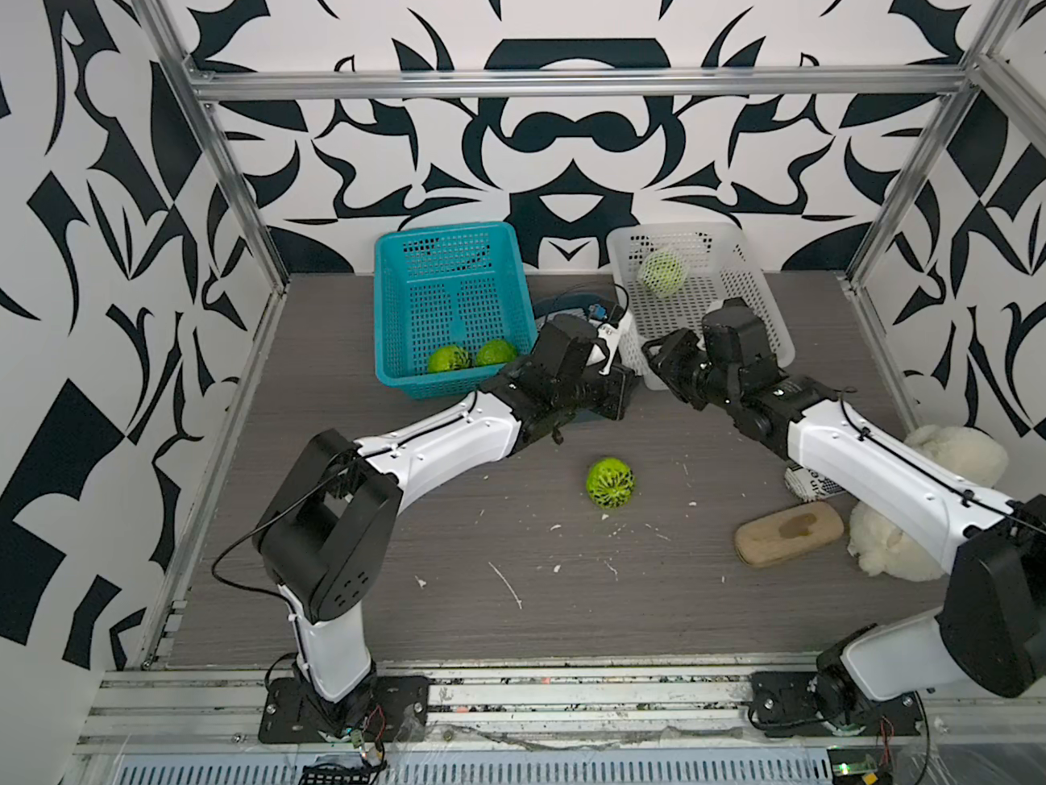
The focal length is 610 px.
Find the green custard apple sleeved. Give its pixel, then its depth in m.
(662, 274), 1.131 m
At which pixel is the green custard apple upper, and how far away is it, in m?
(610, 484), 0.880 m
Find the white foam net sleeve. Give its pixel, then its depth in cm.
(662, 272), 112.8 cm
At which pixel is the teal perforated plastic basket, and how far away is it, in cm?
(437, 287), 120.1 cm
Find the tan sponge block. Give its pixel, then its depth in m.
(761, 539), 0.861 m
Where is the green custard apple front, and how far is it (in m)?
(446, 359), 1.012 m
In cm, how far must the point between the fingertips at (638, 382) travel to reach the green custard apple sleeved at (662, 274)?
33.0
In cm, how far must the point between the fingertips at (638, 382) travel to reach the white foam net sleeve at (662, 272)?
32.9
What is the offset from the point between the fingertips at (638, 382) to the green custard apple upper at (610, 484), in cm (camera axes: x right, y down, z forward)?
-3.9, 14.8, 1.1
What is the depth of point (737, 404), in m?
0.646
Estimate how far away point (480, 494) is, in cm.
94.1
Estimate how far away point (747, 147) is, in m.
1.055
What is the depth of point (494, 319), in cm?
115.6
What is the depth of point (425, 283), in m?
1.204
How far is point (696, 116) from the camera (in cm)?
101.3
